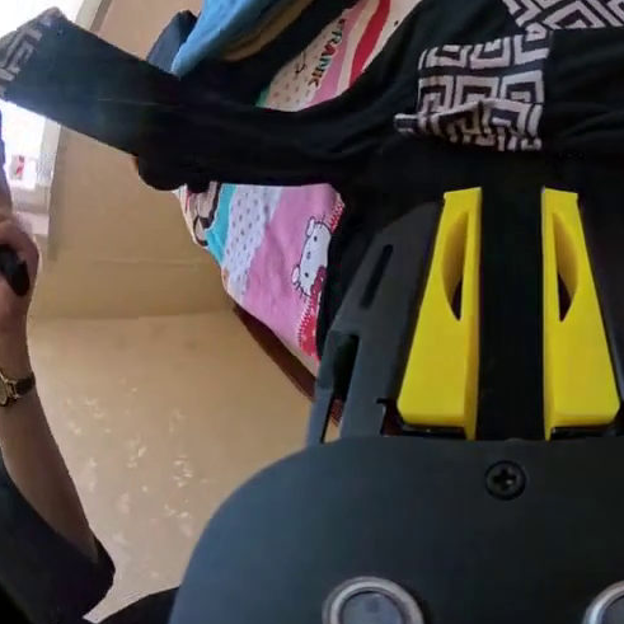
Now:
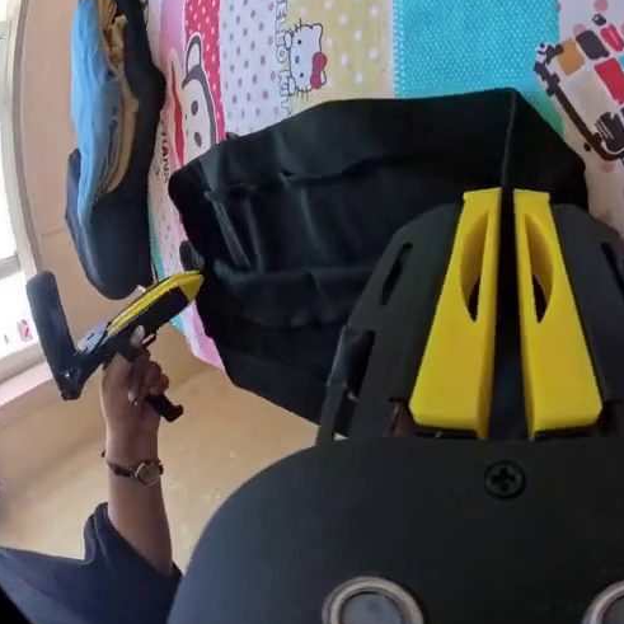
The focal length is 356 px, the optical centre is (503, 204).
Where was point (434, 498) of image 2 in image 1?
on the gripper
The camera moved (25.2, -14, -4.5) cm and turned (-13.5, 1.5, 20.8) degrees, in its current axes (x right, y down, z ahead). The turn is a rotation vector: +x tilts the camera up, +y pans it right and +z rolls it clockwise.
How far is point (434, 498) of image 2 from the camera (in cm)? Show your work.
Same point in image 1: it moves with the camera, so can't triangulate
Depth by eye ≈ 4.2 cm
